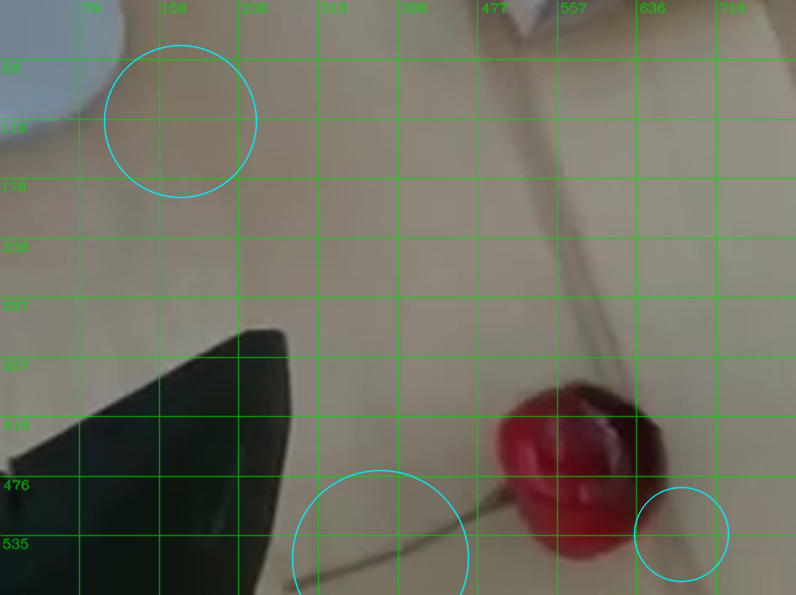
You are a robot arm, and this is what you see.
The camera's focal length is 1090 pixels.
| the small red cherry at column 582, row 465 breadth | 2.2 centimetres |
